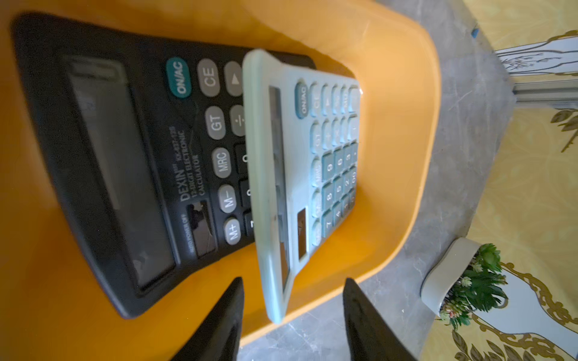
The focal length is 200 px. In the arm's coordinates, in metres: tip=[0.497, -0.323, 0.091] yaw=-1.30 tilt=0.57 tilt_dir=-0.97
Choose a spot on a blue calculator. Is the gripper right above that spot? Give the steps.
Blue calculator: pixel (312, 150)
Going straight down, the gripper lands at: (283, 279)
Error right in the image ~ 0.038 m
Error up in the image ~ 0.053 m
Image right, in the arm's axes = (cos(yaw), sin(yaw)) = (cos(-1.30), sin(-1.30)) = (0.267, -0.964)
Image up, in the arm's axes = (-sin(yaw), cos(yaw)) = (0.964, 0.267)
Move = error right * image right + error up * image up = 0.038 * (0.267, -0.964) + 0.053 * (0.964, 0.267) = (0.061, -0.022) m
Goal = tip + move = (0.497, -0.323) + (0.061, -0.022) = (0.558, -0.345) m
Distance to move = sqrt(0.061**2 + (-0.022)**2) = 0.065 m
Lined up (within 0.02 m)? 0.065 >= 0.02, so no
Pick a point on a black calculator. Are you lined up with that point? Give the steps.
Black calculator: pixel (125, 156)
Going straight down, the gripper lands at: (283, 279)
Error right in the image ~ -0.055 m
Error up in the image ~ 0.059 m
Image right, in the arm's axes = (cos(yaw), sin(yaw)) = (cos(-1.30), sin(-1.30)) = (0.267, -0.964)
Image up, in the arm's axes = (-sin(yaw), cos(yaw)) = (0.964, 0.267)
Move = error right * image right + error up * image up = -0.055 * (0.267, -0.964) + 0.059 * (0.964, 0.267) = (0.042, 0.069) m
Goal = tip + move = (0.497, -0.323) + (0.042, 0.069) = (0.539, -0.254) m
Distance to move = sqrt(0.042**2 + 0.069**2) = 0.081 m
Lined up (within 0.02 m)? 0.081 >= 0.02, so no
